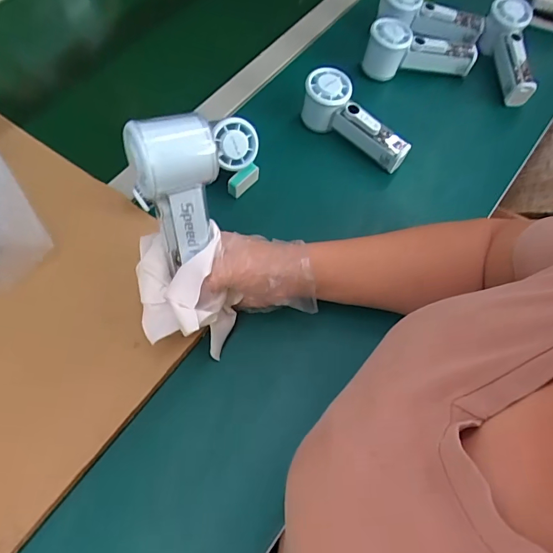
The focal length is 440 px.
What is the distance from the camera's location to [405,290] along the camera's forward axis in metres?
0.43

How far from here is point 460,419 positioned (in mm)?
247

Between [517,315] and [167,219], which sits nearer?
[517,315]

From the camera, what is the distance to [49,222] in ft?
1.49

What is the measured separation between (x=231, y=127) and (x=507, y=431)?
394 millimetres

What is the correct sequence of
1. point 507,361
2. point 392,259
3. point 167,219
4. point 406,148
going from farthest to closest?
1. point 406,148
2. point 392,259
3. point 167,219
4. point 507,361

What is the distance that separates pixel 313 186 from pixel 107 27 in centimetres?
95.4

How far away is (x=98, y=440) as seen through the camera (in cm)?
39.5

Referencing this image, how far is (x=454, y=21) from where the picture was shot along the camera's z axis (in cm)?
64.0

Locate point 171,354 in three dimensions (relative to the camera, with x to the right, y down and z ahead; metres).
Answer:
(-0.102, 0.076, 0.423)

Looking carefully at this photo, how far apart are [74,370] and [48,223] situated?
15.3cm

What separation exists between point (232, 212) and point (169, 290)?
198mm

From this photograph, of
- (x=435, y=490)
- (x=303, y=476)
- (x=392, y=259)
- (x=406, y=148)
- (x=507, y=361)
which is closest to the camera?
(x=435, y=490)

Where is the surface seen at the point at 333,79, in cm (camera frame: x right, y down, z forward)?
(6.9, -24.1, 53.5)

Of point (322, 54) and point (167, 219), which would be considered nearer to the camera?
point (167, 219)

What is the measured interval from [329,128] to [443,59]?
0.672 feet

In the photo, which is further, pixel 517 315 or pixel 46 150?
pixel 46 150

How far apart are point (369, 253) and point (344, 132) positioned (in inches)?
8.17

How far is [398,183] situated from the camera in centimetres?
56.1

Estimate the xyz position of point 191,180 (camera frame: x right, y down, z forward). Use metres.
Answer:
(-0.067, -0.076, 0.347)

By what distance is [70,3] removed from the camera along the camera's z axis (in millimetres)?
1051

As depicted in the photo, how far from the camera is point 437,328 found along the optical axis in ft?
0.97

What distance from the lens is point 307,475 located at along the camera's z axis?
0.28 metres
